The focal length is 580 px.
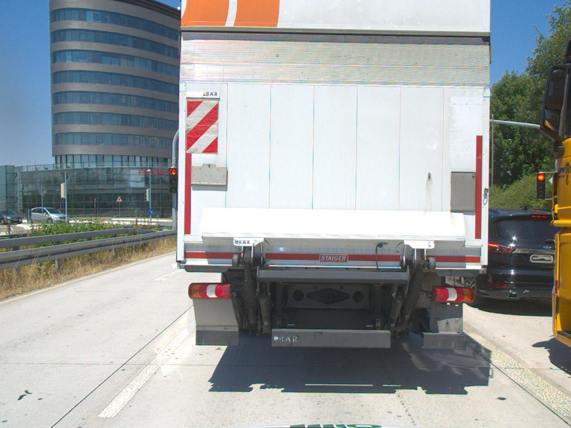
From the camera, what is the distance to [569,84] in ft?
19.0

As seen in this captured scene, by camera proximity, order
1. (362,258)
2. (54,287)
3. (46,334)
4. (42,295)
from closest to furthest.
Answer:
(362,258), (46,334), (42,295), (54,287)

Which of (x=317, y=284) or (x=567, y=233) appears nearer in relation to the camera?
(x=317, y=284)

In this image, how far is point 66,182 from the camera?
48.9 metres

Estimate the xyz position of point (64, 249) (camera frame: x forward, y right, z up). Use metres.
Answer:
(13.67, -5.16, -0.80)

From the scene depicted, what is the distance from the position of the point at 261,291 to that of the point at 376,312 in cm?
206

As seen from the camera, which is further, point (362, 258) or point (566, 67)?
point (566, 67)

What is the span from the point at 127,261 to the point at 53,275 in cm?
434

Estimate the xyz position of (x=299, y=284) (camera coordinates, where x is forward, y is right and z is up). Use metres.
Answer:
(5.11, 0.13, -0.60)

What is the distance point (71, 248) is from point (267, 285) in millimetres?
8778

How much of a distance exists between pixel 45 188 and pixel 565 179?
3871cm

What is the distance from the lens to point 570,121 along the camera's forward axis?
18.9 feet

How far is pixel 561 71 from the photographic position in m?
5.46

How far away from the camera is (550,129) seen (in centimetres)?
562

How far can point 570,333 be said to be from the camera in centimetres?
550

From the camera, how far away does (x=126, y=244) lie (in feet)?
59.1

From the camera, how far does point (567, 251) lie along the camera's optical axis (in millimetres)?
5642

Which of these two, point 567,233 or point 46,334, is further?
point 46,334

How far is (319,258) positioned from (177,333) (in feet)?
10.7

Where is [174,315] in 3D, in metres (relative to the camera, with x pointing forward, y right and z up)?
(8.64, -1.65, -1.43)

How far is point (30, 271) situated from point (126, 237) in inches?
290

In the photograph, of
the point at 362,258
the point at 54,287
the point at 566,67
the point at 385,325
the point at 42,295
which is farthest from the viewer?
the point at 54,287

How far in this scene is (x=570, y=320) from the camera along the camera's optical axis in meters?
5.75
